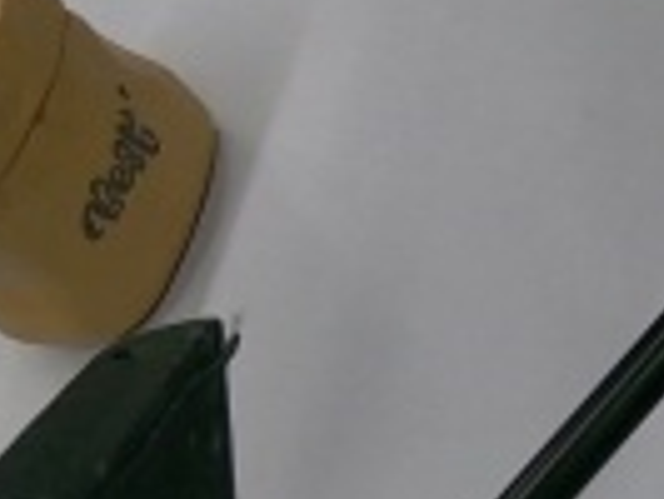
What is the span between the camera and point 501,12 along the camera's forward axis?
27.5 centimetres

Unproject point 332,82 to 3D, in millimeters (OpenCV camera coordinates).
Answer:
(1, -45, 302)

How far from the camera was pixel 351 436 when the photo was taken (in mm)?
248

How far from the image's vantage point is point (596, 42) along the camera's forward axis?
0.253m

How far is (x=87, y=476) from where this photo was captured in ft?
0.251

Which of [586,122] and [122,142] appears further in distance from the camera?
[122,142]

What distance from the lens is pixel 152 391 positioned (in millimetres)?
90

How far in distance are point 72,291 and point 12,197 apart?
0.103 ft

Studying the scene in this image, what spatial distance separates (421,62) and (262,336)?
0.269 feet

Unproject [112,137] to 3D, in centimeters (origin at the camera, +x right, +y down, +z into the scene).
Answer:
(-5.3, -2.7, 28.2)

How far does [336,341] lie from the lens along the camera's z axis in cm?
26.2

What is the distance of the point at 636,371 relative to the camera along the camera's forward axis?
4.24 inches

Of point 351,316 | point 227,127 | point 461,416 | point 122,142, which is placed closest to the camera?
point 461,416

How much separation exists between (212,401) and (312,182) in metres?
0.196

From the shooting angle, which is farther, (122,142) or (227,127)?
(227,127)

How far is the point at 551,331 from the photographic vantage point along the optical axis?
0.227m

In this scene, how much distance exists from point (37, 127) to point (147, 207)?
36mm

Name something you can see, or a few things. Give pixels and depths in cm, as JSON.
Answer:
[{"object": "cup", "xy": [17, 147], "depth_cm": 26.4}, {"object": "pen", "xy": [656, 351], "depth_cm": 10.8}]
